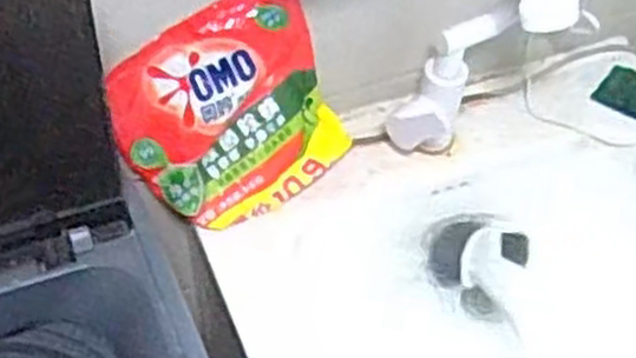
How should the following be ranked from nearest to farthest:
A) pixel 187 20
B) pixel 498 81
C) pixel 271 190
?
pixel 187 20, pixel 271 190, pixel 498 81

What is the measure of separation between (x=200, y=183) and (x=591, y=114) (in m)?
0.509

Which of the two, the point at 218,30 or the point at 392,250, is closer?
the point at 218,30

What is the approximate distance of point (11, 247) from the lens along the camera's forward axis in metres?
0.834

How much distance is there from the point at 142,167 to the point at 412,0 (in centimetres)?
38.0

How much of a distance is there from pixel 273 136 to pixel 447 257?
10.20 inches

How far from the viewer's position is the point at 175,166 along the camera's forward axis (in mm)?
972

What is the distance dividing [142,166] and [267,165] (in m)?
0.138

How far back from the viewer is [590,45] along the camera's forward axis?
123.5 centimetres

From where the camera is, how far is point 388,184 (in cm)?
109.4

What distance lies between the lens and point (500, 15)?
0.994 meters

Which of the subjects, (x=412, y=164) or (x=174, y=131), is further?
(x=412, y=164)

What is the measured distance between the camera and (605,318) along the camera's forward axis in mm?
1067

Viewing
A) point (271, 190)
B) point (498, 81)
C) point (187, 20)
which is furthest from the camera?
point (498, 81)

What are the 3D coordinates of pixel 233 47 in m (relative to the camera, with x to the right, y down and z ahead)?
(-0.087, -0.134, 0.933)

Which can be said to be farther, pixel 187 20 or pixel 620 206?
pixel 620 206

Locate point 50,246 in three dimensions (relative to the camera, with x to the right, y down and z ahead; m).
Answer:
(-0.254, 0.064, 0.846)

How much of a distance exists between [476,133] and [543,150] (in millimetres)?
83

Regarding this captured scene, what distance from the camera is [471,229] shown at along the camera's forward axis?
109.8 cm

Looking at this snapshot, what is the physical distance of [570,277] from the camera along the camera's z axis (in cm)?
109.7

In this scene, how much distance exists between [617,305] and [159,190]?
53.7cm

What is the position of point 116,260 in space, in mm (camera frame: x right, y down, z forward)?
(-194, 79, 862)

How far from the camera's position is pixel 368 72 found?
110.3 centimetres
